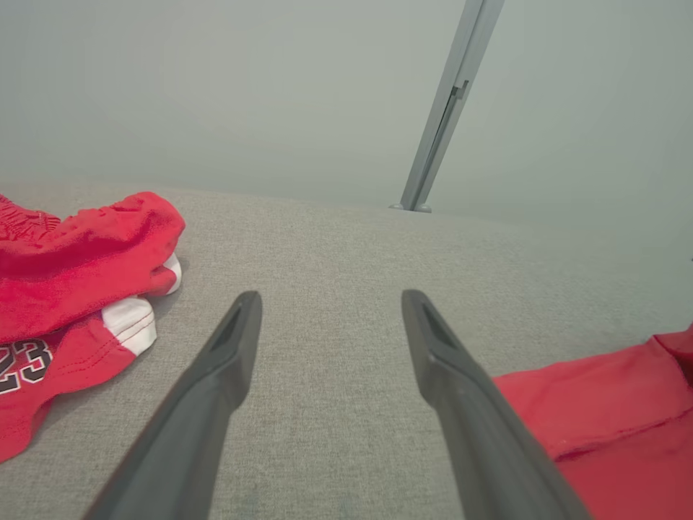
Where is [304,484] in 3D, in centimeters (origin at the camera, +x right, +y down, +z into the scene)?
(-2.2, 11.8, 18.9)

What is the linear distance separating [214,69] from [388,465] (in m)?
0.63

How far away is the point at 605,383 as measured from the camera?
26.8 cm

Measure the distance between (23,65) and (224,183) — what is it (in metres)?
0.36

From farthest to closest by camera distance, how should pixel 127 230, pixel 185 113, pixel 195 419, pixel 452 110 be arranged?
pixel 452 110, pixel 185 113, pixel 127 230, pixel 195 419

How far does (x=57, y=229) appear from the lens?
229 millimetres

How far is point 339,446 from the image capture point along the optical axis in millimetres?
206

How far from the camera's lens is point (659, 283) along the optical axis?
1.510 ft

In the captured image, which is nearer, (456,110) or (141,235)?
(141,235)

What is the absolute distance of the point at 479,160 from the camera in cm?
80.3

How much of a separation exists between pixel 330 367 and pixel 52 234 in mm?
199

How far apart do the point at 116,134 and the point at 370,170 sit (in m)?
0.48

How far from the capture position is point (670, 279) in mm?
479

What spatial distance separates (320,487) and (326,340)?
0.311ft

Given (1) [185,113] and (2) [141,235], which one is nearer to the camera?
(2) [141,235]

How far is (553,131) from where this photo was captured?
30.58 inches

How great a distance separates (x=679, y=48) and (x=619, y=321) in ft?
2.37

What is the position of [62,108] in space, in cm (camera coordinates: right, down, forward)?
(-48.1, -25.6, 57.6)

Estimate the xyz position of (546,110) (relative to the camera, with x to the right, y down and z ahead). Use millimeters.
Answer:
(421, -315, 746)

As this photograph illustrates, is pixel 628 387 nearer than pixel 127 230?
No

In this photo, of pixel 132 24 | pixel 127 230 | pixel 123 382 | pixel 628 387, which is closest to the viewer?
pixel 123 382

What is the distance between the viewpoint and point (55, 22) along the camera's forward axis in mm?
504

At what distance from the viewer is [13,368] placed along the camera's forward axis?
0.20 m
